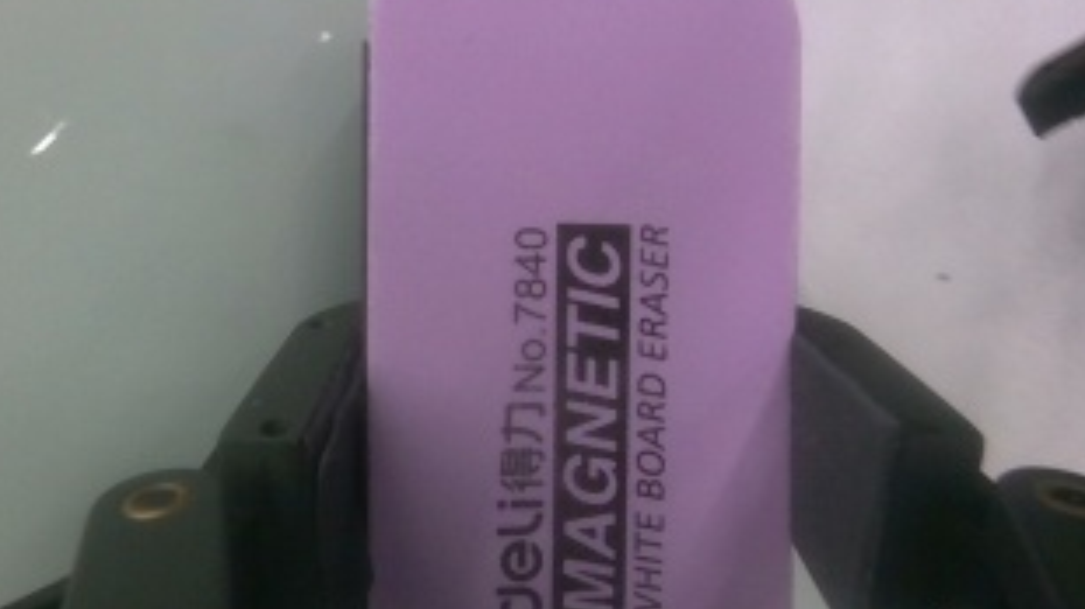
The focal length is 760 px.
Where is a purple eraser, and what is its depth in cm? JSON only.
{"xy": [582, 68], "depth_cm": 8.0}
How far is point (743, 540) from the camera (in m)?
0.08
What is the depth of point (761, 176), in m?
0.08
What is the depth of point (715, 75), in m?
0.08
